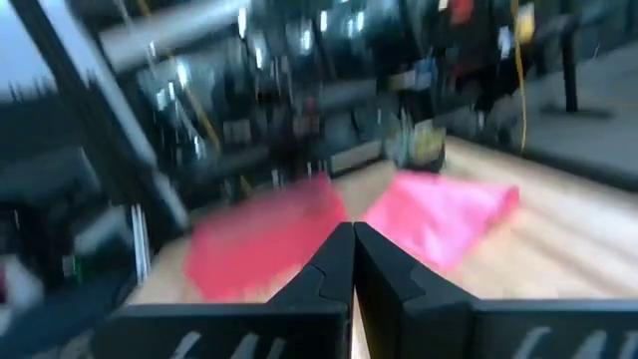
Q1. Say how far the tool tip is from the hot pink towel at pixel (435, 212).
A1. 376 millimetres

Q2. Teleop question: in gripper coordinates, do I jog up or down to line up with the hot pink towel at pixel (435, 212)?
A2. down

